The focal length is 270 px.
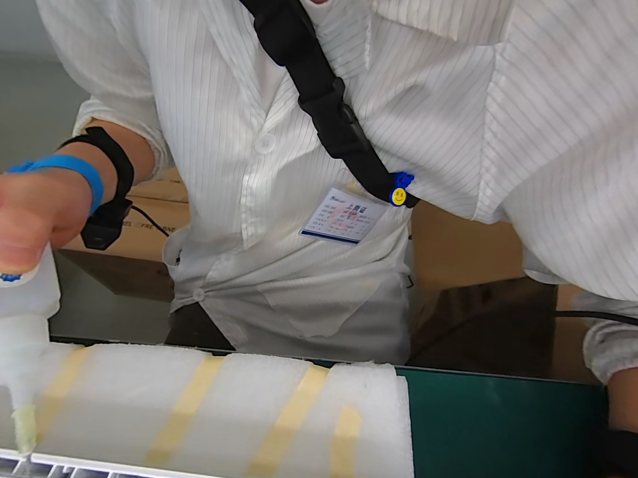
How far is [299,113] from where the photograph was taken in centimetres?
22.3

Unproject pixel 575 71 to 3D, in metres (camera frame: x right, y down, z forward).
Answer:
(0.137, -0.089, 0.144)

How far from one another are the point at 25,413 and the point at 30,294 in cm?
5.5

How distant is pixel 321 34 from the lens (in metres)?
0.167

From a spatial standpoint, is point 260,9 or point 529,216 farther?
point 529,216

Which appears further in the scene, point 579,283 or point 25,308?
point 579,283

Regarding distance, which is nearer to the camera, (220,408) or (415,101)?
(220,408)

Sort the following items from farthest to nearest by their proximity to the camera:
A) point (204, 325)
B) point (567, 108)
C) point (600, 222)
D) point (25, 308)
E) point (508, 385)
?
point (204, 325)
point (508, 385)
point (600, 222)
point (567, 108)
point (25, 308)

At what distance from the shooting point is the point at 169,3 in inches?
6.60

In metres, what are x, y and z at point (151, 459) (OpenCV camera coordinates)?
(-0.085, 0.112, 0.137)

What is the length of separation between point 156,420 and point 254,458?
5.9 centimetres

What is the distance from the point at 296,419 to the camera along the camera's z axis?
0.501 ft

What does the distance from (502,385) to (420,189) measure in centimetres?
16.8

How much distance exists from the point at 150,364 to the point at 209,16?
223 millimetres

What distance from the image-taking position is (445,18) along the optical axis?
141 millimetres

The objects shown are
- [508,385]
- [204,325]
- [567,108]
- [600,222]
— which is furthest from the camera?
[204,325]

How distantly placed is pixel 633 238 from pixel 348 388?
19.8cm

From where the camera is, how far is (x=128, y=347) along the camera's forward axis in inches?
6.84

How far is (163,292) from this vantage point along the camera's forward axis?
0.791 metres

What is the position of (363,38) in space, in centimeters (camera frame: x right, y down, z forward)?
(2.6, -11.5, 15.5)

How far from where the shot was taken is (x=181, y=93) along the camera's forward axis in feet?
0.639

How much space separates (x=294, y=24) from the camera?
0.538ft

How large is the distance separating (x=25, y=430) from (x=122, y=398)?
0.156ft
